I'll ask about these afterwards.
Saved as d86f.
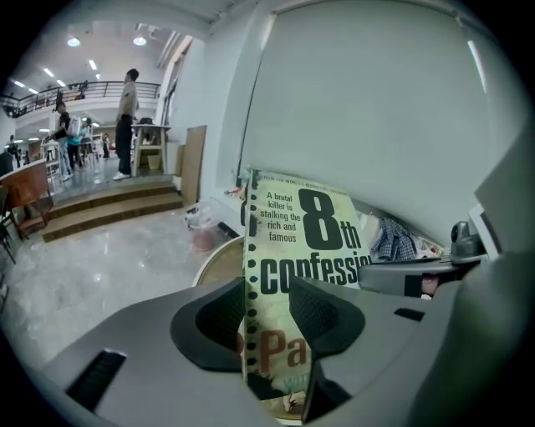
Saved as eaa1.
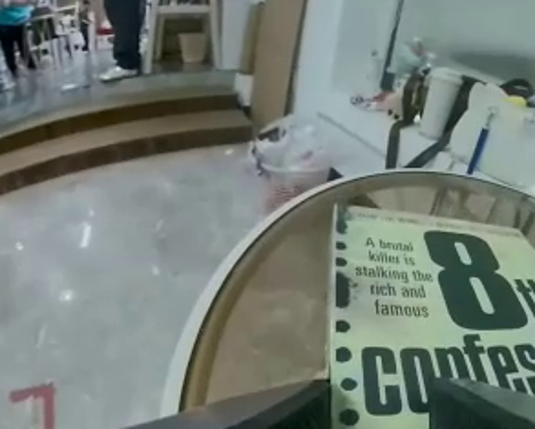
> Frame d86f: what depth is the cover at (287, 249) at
11.9 centimeters
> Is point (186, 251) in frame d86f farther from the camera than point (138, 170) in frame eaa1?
no
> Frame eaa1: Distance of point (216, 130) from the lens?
164.0 centimeters
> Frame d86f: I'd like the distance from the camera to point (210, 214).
89.8 centimeters
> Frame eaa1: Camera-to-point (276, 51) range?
152.6 centimeters
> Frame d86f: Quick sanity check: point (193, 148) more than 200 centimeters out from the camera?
no
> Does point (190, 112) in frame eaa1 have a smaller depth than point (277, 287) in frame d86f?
no
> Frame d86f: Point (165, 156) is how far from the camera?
163.4 centimeters
